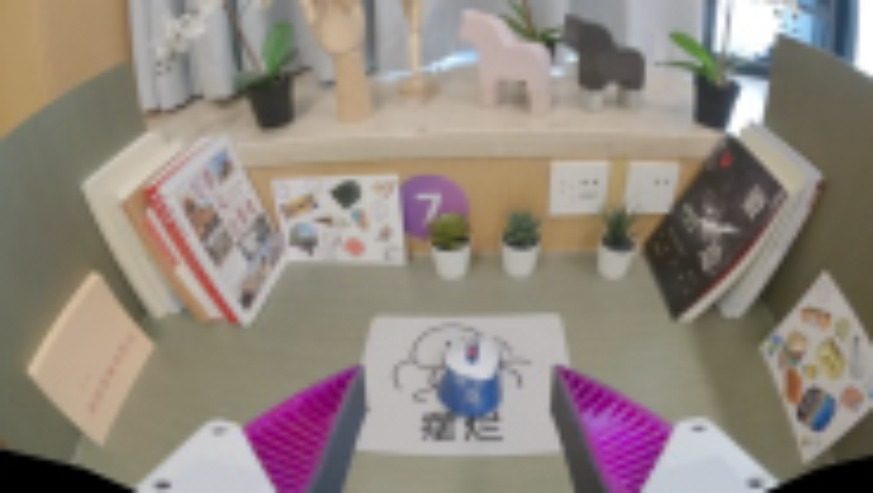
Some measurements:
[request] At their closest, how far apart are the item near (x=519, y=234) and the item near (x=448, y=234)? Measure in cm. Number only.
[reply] 5.3
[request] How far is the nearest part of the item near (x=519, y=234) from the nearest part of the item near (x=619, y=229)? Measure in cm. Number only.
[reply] 9.1
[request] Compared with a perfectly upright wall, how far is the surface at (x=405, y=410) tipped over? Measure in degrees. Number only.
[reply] 90
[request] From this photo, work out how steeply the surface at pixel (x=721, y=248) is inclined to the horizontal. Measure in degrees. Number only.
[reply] 64
